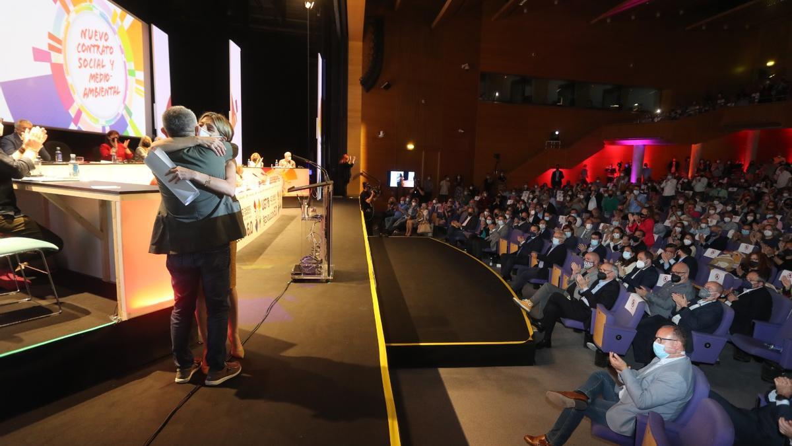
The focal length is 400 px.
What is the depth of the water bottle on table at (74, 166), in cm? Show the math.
Endpoints: (73, 153), (75, 178)
True size ~ 19.3 cm
Size in the image = sqrt((75 - 73)**2 + (178 - 153)**2) = 25 px
Depth = focal length * true size / size in the image = 400 * 19.3 / 25 = 308.8 cm
